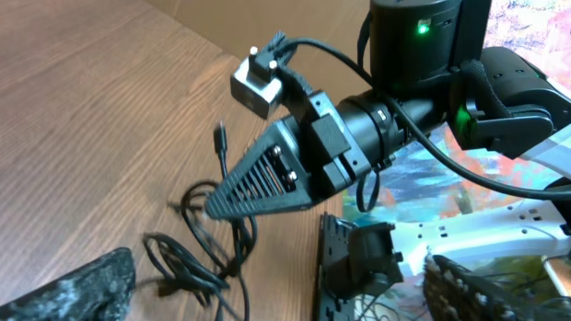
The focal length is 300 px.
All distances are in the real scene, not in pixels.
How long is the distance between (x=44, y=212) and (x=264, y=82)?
1.134 ft

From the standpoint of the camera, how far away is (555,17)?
27.80 inches

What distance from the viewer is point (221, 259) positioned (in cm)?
46.0

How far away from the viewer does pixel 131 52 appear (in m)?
0.638

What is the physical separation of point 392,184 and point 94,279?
3.687 feet

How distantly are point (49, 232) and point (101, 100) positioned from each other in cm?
25.3

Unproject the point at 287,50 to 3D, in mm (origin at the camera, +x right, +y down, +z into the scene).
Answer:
(2, -87, 236)

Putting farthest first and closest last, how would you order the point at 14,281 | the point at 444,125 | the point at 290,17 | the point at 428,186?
the point at 428,186 → the point at 444,125 → the point at 290,17 → the point at 14,281

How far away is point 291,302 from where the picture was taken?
479mm

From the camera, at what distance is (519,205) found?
386 millimetres

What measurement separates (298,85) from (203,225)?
0.331 metres

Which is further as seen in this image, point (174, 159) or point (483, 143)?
point (174, 159)

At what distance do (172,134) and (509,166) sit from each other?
40.42 inches

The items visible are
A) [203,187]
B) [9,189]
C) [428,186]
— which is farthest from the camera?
[428,186]

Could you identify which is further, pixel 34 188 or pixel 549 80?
pixel 34 188

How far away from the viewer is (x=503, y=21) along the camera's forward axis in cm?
72.8

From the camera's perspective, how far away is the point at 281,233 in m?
0.554

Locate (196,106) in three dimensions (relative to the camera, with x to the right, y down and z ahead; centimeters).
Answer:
(-19.1, -11.7, 64.2)

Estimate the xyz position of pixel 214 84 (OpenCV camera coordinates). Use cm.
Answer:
(-17.3, -18.5, 72.3)

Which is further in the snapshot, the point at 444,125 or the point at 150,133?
the point at 444,125

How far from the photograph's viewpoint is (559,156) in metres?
0.261

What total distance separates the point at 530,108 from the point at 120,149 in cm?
52.2

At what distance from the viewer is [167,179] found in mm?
495
